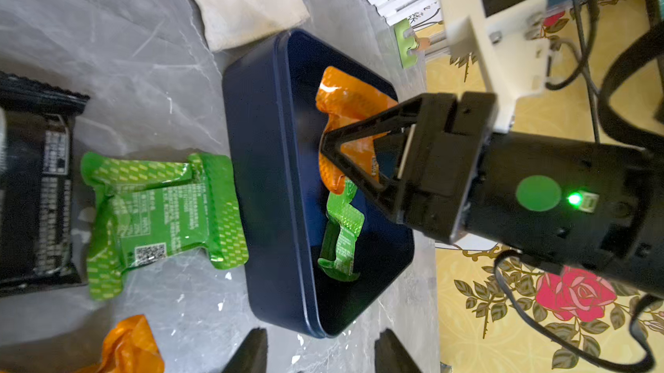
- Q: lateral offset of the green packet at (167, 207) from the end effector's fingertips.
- left by 7.7 cm
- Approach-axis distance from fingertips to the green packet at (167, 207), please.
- 5.6 cm
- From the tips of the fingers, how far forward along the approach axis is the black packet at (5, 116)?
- 3.2 cm
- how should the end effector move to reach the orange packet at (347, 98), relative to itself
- right by 2.3 cm, then up by 6.0 cm, then forward by 14.1 cm
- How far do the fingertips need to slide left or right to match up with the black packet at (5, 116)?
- left by 11.0 cm
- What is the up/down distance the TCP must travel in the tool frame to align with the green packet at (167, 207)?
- up by 2.2 cm
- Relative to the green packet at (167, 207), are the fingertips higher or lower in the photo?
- lower
